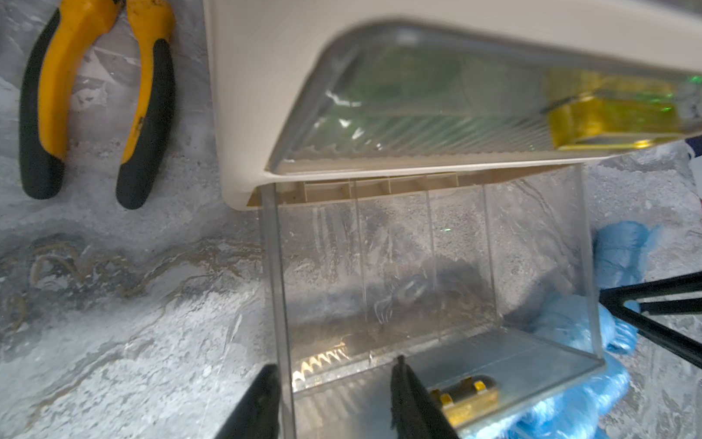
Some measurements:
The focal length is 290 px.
**Determine whether point 186,395 is positioned farther from the camera than point 353,366. Reply YES or NO.**
NO

**I want to know how far point 392,302 is from the camera. Use centimetres. Number only.**
20.2

**i need the depth for point 239,358
Use centimetres. Number only.**
15.9

**Answer this for the image: point 485,167 closer to the camera than point 594,407? Reply YES or NO.**
YES

**Is the camera more than 40 centimeters away from point 334,365? Reply YES or NO.**
NO

